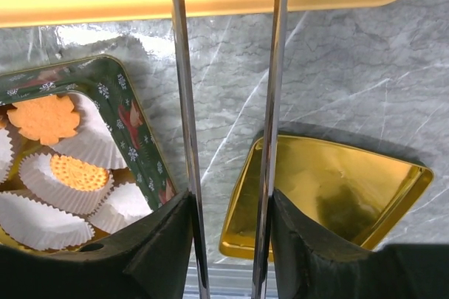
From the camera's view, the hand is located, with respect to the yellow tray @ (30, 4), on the right.
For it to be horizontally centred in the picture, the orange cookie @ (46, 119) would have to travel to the right.
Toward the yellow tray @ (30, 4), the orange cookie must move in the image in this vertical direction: up.
